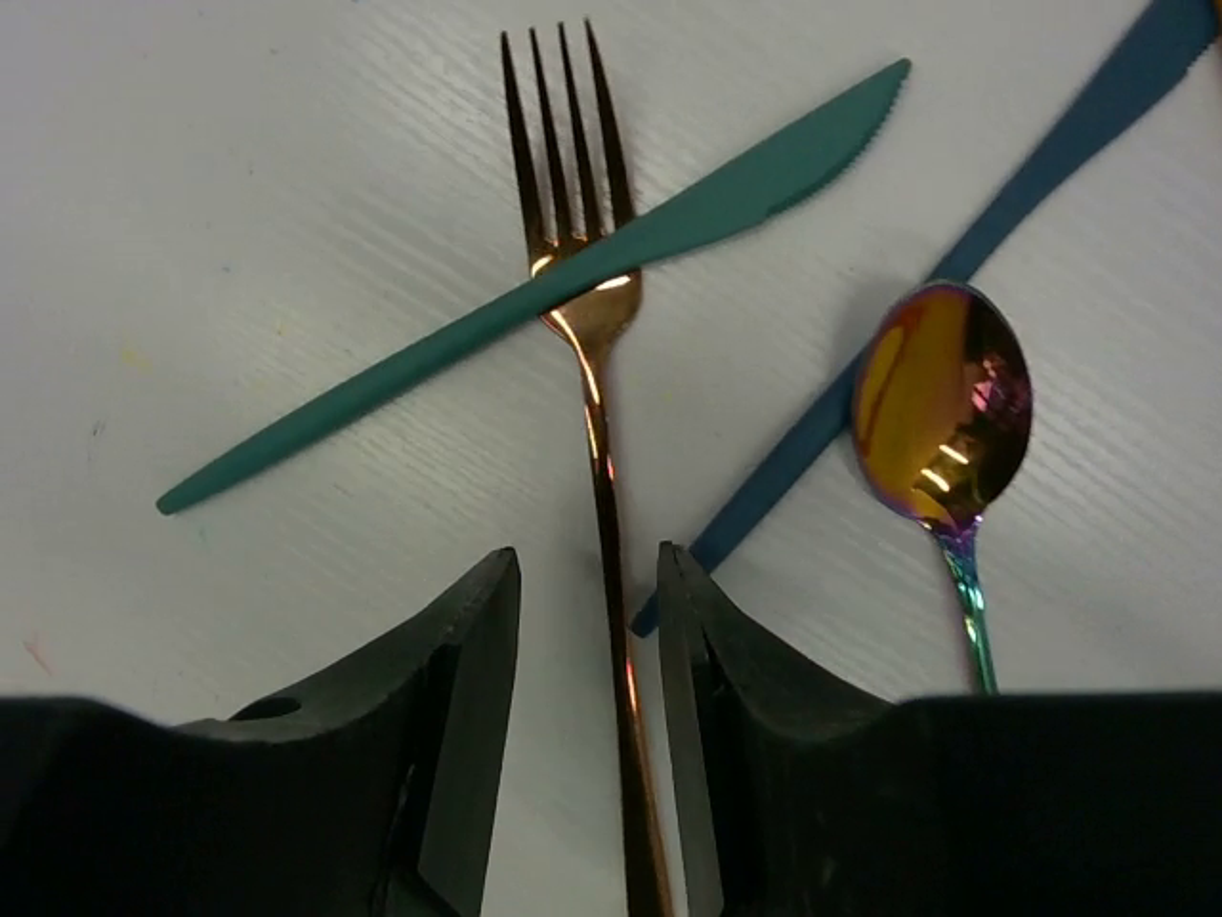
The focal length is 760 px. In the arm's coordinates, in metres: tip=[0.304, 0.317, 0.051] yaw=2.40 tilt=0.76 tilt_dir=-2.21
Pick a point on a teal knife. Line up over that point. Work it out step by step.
Teal knife: pixel (745, 182)
Where the gripper would land: (601, 539)
Offset right in the image ≈ 0.031 m
Offset up in the image ≈ 0.074 m
Image right, in the arm's axes = (cos(yaw), sin(yaw)) = (cos(2.40), sin(2.40)) = (-0.737, 0.675)
Image up, in the arm's axes = (-sin(yaw), cos(yaw)) = (-0.675, -0.737)
Move = offset right × image right + offset up × image up = 0.031 × (-0.737, 0.675) + 0.074 × (-0.675, -0.737) = (-0.073, -0.034) m
Target = tip + move = (0.304, 0.317) + (-0.073, -0.034) = (0.231, 0.283) m
Distance to move = √((-0.073)² + (-0.034)²) = 0.081 m
Lined up to begin with (within 0.02 m)? 0.081 ≥ 0.02, so no
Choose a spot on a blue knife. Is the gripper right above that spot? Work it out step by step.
Blue knife: pixel (1070, 155)
Where the gripper would land: (601, 539)
Offset right in the image ≈ 0.095 m
Offset up in the image ≈ 0.077 m
Image right, in the arm's axes = (cos(yaw), sin(yaw)) = (cos(2.40), sin(2.40)) = (-0.737, 0.675)
Image up, in the arm's axes = (-sin(yaw), cos(yaw)) = (-0.675, -0.737)
Move = offset right × image right + offset up × image up = 0.095 × (-0.737, 0.675) + 0.077 × (-0.675, -0.737) = (-0.122, 0.007) m
Target = tip + move = (0.304, 0.317) + (-0.122, 0.007) = (0.182, 0.324) m
Distance to move = √((-0.122)² + 0.007²) = 0.122 m
Lined up (within 0.02 m)? 0.122 ≥ 0.02, so no
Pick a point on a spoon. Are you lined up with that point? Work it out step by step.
Spoon: pixel (940, 402)
Where the gripper would land: (601, 539)
Offset right in the image ≈ 0.066 m
Offset up in the image ≈ 0.030 m
Image right, in the arm's axes = (cos(yaw), sin(yaw)) = (cos(2.40), sin(2.40)) = (-0.737, 0.675)
Image up, in the arm's axes = (-sin(yaw), cos(yaw)) = (-0.675, -0.737)
Move = offset right × image right + offset up × image up = 0.066 × (-0.737, 0.675) + 0.030 × (-0.675, -0.737) = (-0.069, 0.022) m
Target = tip + move = (0.304, 0.317) + (-0.069, 0.022) = (0.235, 0.339) m
Distance to move = √((-0.069)² + 0.022²) = 0.072 m
Lined up (within 0.02 m)? 0.072 ≥ 0.02, so no
